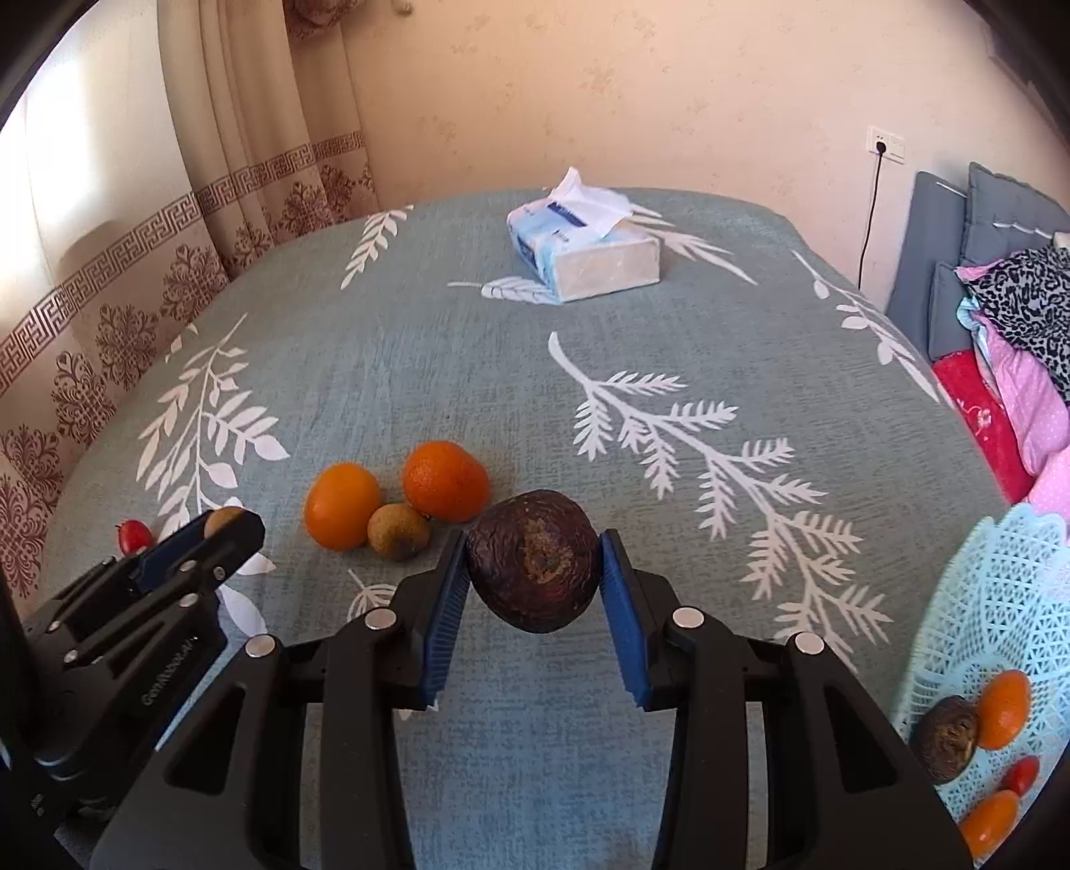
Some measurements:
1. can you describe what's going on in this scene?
a black gripper with blue pads is holding a dark, wrinkled round fruit over a table with a leaf-patterned cloth. a few other fruits and a pack of tissues are on the table, and a plastic basket with more fruit sits to the right. there are patterned curtains on the left and a pile of fabric or clothes over on the right.
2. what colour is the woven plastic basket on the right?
it's light blue.
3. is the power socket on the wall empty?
no, it has a black plug in it.
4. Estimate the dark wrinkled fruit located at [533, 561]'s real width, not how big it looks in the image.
About 3.8 cm.
